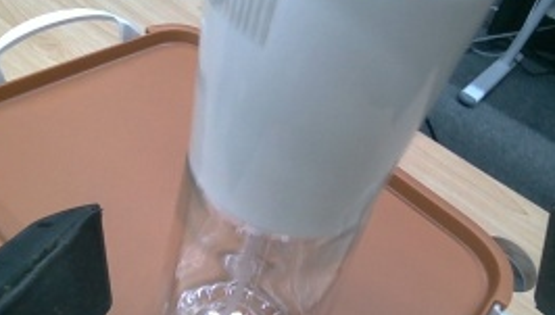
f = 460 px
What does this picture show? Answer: A close-up of a clear and white cylindrical object over a brown tray on a light wooden surface, with dark gripper fingers at the edges and a grey floor in the background.
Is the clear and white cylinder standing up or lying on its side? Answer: It is standing roughly upright, though it looks tilted in the camera's view.
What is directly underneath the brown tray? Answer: The brown tray is on a light wooden surface.
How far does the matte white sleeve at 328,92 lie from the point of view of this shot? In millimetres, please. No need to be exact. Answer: I'd estimate 69mm.
